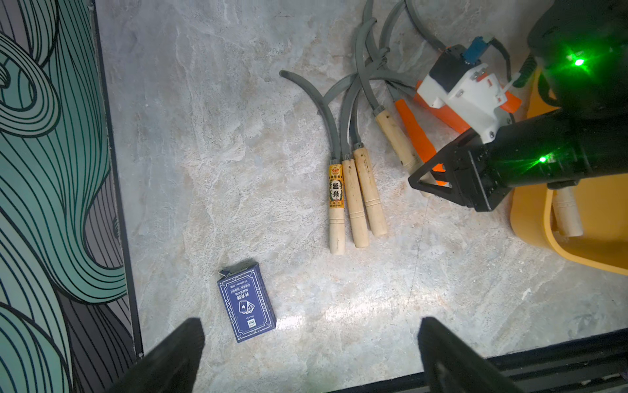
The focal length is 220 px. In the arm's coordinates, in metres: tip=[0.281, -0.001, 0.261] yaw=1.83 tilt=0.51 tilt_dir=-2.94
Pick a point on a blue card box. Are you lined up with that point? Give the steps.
Blue card box: at (247, 303)
Going straight down, the gripper lands at: (305, 241)
Gap right in the picture ≈ -0.087 m
Gap up in the picture ≈ -0.081 m
Picture right, in the arm's axes = (cos(yaw), sin(yaw)) = (cos(1.83), sin(1.83)) = (-0.256, 0.967)
Picture up, in the arm's axes = (-sin(yaw), cos(yaw)) = (-0.967, -0.256)
Move = gap right * picture right + gap up * picture up = -0.087 * (-0.256, 0.967) + (-0.081) * (-0.967, -0.256) = (0.101, -0.063) m
Goal = tip + move = (0.281, -0.001) + (0.101, -0.063) = (0.382, -0.064) m
Distance to move = sqrt(0.101^2 + (-0.063)^2) = 0.119 m
Lined up (within 0.02 m)? 0.119 >= 0.02, so no
